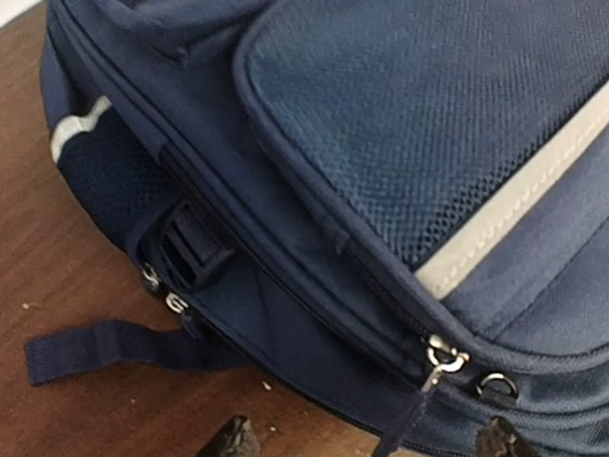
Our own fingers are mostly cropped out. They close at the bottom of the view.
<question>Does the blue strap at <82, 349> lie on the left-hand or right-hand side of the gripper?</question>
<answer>Left</answer>
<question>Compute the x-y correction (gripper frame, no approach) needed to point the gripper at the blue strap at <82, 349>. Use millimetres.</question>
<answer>Left 143 mm and down 52 mm</answer>
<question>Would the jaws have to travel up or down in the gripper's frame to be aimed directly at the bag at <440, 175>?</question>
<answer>Up</answer>
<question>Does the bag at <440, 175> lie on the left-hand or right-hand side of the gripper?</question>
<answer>Right</answer>
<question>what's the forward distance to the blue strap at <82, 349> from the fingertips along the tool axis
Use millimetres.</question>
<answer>75 mm</answer>
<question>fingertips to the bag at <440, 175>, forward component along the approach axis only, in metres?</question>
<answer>0.048 m</answer>
